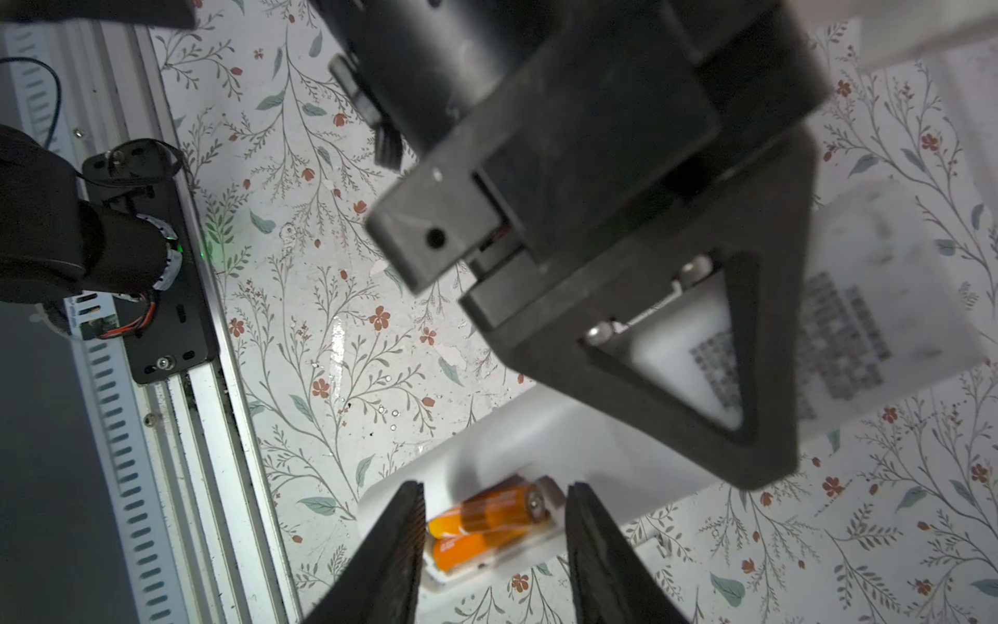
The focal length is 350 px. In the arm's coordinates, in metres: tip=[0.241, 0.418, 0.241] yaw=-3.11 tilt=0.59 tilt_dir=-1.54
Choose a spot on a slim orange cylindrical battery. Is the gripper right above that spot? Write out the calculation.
Slim orange cylindrical battery: pixel (504, 510)
Going straight down, the gripper lands at: (492, 487)
Gap right in the picture ≈ 0.003 m
Gap up in the picture ≈ -0.004 m
Picture right, in the arm's axes = (cos(yaw), sin(yaw)) = (cos(-3.11), sin(-3.11)) = (-1.000, -0.032)
Picture up, in the arm's axes = (-sin(yaw), cos(yaw)) = (0.032, -1.000)
Move = gap right × picture right + gap up × picture up = 0.003 × (-1.000, -0.032) + (-0.004) × (0.032, -1.000) = (-0.003, 0.004) m
Goal = tip + move = (0.241, 0.418) + (-0.003, 0.004) = (0.238, 0.422) m
Distance to move = √((-0.003)² + 0.004²) = 0.005 m
Lined up (within 0.02 m)? 0.005 < 0.02, so yes
